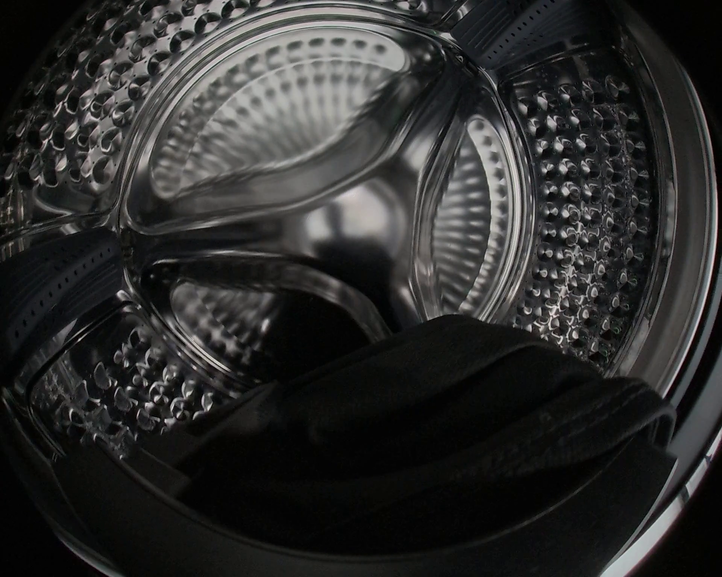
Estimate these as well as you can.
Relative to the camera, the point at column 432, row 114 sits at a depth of 13.8 centimetres.
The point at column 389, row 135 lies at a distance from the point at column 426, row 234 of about 9.0 centimetres.
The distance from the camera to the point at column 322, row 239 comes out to 15.0 centimetres.
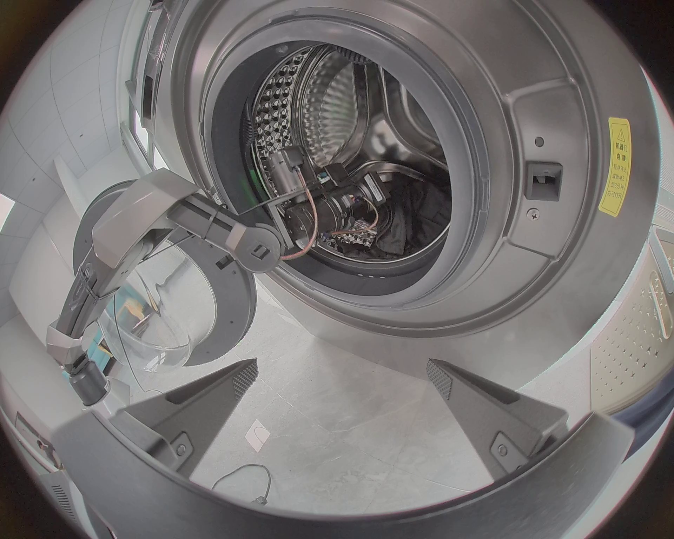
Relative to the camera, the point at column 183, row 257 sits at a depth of 26.1 centimetres.
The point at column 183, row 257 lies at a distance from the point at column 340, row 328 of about 33.5 centimetres.
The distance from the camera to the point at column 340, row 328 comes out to 37.8 centimetres.
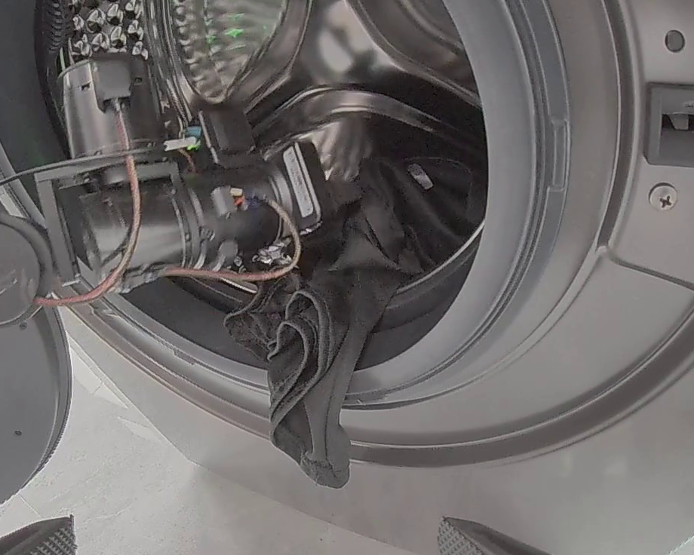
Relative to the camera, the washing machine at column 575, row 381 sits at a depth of 15.4 centimetres.
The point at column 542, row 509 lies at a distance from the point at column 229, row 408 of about 25.1 centimetres.
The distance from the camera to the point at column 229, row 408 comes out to 31.2 centimetres.
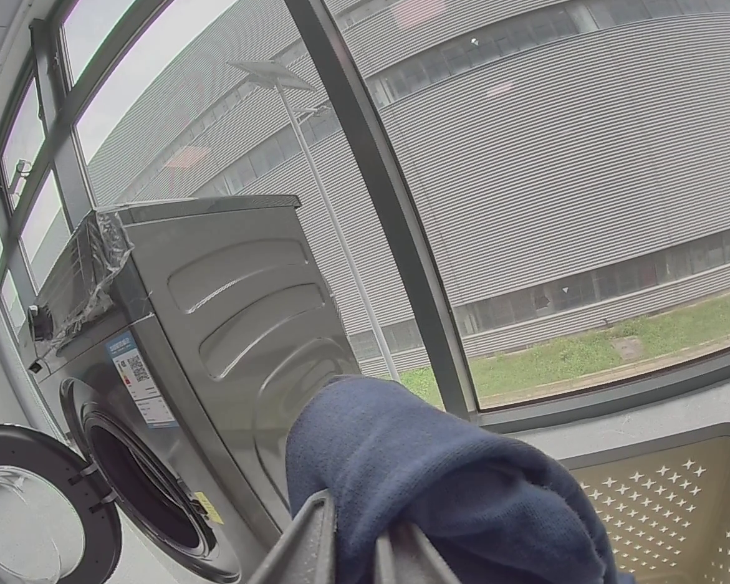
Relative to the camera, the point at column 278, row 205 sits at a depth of 54.5 centimetres.
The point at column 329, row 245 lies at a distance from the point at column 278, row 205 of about 45.7 centimetres.
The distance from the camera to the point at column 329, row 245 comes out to 100.0 centimetres.
